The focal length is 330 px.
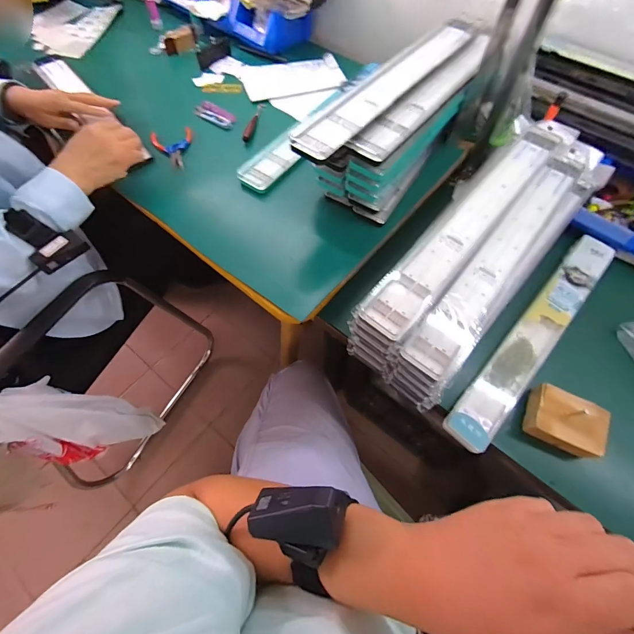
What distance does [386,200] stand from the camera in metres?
0.525

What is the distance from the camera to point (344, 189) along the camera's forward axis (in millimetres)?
520

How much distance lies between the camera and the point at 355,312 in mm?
387

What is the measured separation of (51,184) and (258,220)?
36.7 centimetres

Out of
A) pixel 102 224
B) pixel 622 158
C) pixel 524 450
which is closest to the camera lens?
pixel 524 450

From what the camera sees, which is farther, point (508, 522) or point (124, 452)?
point (124, 452)

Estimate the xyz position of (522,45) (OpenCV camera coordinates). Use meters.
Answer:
(0.295, -0.389, 0.471)

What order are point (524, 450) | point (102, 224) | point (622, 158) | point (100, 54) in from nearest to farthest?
point (524, 450) < point (622, 158) < point (102, 224) < point (100, 54)

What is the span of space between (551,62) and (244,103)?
0.558m

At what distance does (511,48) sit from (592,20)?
14.8cm

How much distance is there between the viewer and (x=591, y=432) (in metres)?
0.423

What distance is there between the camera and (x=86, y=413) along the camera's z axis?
0.684 m

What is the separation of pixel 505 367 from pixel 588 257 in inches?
9.91

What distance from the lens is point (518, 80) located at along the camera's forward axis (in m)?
0.516

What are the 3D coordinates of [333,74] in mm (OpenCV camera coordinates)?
(37, -527, 714)

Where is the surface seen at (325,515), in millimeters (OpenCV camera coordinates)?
(6, 131, 217)

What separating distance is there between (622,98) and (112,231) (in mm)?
965

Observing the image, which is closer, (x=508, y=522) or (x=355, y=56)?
(x=508, y=522)

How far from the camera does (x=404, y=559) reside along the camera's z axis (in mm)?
215

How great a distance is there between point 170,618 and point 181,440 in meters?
1.031

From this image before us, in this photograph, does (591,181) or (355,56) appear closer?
(591,181)

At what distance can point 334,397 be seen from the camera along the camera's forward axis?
681mm

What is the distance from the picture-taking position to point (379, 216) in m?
0.524
